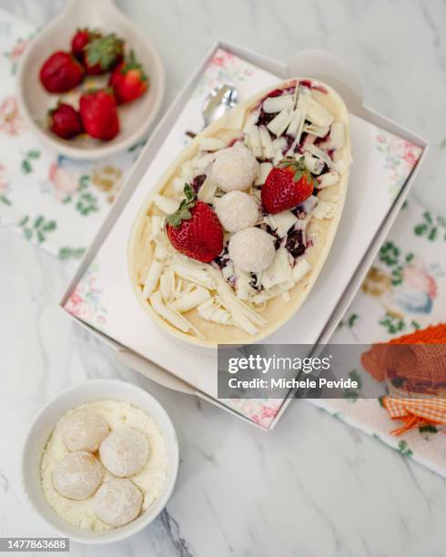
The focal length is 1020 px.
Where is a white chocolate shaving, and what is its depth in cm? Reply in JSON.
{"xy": [152, 278], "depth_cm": 63.9}
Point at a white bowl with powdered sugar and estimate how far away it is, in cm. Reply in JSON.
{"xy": [118, 420], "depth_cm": 68.4}
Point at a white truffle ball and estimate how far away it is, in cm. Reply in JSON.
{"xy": [117, 501], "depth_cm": 64.5}
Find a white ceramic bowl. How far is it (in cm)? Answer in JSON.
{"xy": [45, 430], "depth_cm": 67.6}
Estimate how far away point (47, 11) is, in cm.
79.8
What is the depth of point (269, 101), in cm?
65.6
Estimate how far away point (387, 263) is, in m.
0.736
